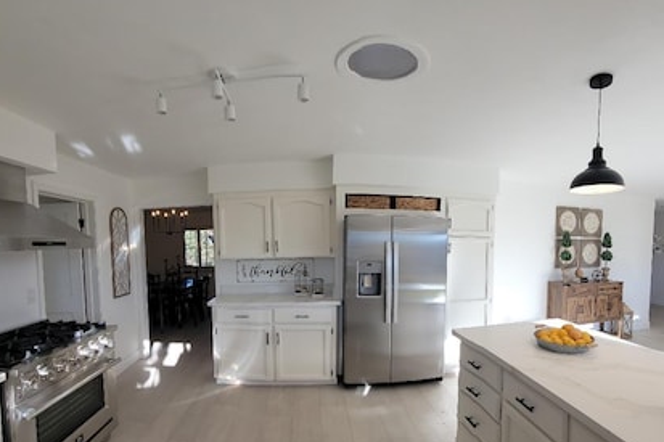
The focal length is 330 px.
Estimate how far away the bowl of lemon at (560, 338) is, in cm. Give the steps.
Edges: (534, 338), (595, 338)
Actual span ≈ 33.5 cm
Span in the image = 595 - 534 = 61 px
Depth = focal length × actual span / span in the image = 330 × 33.5 / 61 = 181.2 cm
